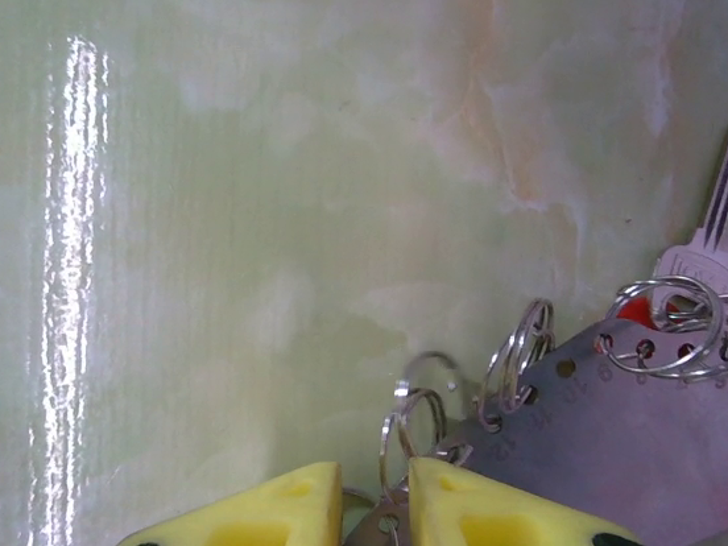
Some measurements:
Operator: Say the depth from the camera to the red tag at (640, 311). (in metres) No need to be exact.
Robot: 0.11 meters.
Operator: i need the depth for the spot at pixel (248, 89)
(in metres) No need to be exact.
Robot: 0.10 meters.
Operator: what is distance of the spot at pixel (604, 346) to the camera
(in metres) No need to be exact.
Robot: 0.11 meters.
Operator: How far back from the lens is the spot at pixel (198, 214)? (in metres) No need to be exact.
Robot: 0.10 meters.
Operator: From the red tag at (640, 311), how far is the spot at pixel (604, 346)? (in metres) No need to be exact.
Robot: 0.01 meters.
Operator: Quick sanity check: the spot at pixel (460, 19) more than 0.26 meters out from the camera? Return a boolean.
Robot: False
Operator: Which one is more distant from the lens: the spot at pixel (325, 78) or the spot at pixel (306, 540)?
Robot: The spot at pixel (325, 78).
